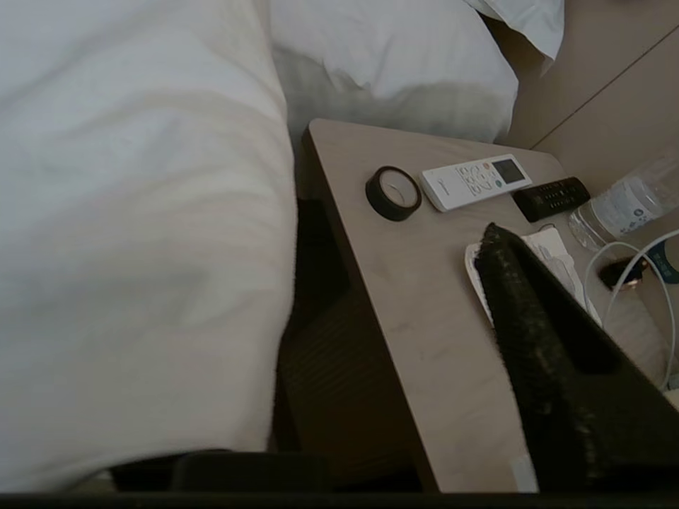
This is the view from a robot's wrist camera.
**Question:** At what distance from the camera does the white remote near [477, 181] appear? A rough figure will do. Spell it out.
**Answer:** Fifty-four centimetres.

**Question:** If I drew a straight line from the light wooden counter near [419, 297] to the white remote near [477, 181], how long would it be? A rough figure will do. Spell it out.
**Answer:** Twenty centimetres.

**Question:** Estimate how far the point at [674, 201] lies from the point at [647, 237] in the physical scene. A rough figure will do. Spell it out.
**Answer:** Seven centimetres.

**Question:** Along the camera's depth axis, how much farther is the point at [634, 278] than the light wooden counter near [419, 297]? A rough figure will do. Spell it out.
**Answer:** Nineteen centimetres.

